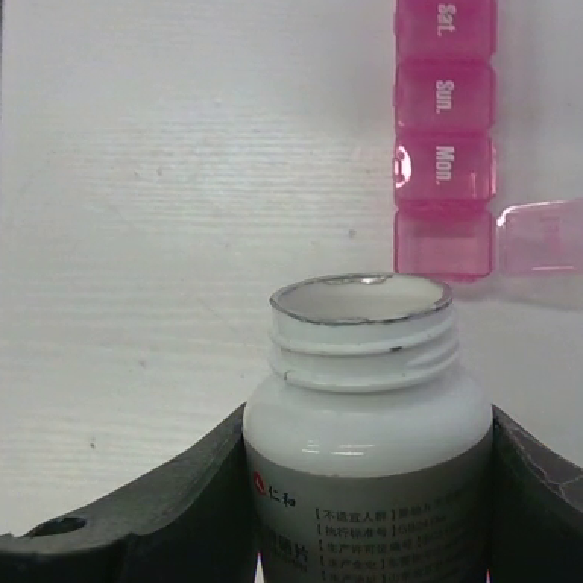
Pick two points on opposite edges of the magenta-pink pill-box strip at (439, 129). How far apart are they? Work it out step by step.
True size ~ 3.6 cm
Endpoints: (397, 129), (490, 130)
Apparent size = sqrt((490 - 397)**2 + (130 - 129)**2) = 93 px
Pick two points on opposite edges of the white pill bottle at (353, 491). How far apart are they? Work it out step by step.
True size ~ 4.5 cm
Endpoints: (252, 491), (488, 491)
Apparent size = 488 - 252 = 236 px
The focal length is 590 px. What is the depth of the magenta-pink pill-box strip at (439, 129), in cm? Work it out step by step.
Depth = focal length * true size / apparent size = 590 * 3.6 / 93 = 22.8 cm
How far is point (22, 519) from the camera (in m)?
0.25
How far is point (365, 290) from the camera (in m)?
0.12
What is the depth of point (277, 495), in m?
0.11
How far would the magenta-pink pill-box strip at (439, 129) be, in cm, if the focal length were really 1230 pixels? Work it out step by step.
Depth = focal length * true size / apparent size = 1230 * 3.6 / 93 = 47.6 cm
